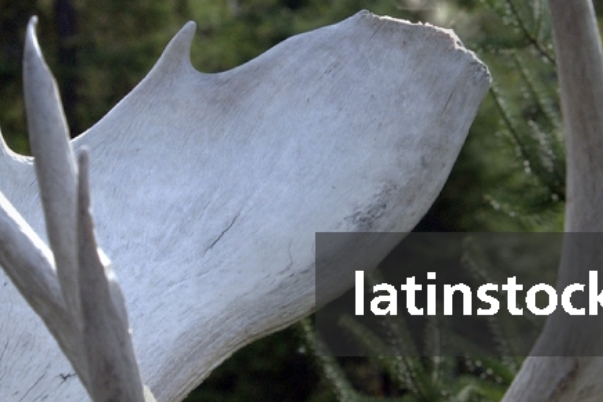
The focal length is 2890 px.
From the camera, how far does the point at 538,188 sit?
27.1ft

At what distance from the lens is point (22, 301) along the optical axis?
207 inches

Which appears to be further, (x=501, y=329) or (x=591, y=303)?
(x=501, y=329)

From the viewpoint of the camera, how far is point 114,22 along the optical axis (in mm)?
20523

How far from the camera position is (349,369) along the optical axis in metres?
18.6

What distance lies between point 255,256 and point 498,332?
2.86 metres

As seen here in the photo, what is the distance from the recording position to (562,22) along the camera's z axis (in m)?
3.19

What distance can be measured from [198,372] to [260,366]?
42.4 ft

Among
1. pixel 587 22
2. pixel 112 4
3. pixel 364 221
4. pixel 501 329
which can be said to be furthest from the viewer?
pixel 112 4

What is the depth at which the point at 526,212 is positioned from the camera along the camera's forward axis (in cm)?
810

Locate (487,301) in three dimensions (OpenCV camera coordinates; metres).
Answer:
(0.58, 0.31, 8.98)

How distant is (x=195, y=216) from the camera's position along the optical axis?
5.42m

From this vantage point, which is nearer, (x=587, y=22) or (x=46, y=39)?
(x=587, y=22)

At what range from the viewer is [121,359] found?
3497 millimetres

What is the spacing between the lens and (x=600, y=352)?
3.54 metres

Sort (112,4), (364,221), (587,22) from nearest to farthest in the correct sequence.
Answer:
(587,22)
(364,221)
(112,4)

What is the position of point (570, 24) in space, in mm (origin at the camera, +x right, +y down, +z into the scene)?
(296, -195, 3178)

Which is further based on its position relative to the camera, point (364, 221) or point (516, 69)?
point (516, 69)

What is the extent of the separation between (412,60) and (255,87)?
441 millimetres

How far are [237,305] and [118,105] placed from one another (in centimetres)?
80

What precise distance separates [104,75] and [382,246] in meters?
14.4

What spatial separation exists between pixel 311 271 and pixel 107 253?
1.26ft

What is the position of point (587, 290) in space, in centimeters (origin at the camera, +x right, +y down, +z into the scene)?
(32, 10, 329)
